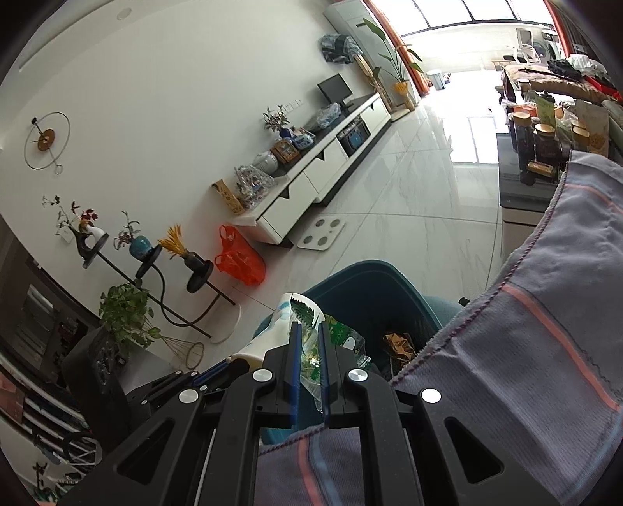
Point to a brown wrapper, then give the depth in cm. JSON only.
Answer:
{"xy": [397, 342], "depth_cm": 28.2}

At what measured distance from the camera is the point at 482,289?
0.744m

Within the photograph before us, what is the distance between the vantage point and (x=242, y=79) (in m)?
1.451

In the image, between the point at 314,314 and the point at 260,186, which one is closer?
the point at 314,314

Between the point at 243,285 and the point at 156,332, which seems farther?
the point at 243,285

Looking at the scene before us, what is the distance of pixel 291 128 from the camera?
1735 millimetres

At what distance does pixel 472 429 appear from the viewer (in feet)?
0.139

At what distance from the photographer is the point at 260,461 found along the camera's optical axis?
0.407 feet

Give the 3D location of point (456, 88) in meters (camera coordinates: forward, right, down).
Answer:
(2.080, 2.028, -2.456)

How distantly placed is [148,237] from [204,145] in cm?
74.3

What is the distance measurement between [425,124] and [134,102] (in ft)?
8.237

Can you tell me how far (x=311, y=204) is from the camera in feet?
6.185

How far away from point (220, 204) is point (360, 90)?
2.220 meters

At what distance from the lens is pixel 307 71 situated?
1789 millimetres

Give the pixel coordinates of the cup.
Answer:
(284, 311)

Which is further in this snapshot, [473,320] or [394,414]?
[473,320]

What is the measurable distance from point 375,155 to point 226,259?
153.0 cm

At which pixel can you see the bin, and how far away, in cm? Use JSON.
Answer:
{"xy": [370, 285], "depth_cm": 27.1}

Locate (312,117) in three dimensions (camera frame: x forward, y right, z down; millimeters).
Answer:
(1923, 45, -1413)

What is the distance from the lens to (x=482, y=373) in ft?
0.298
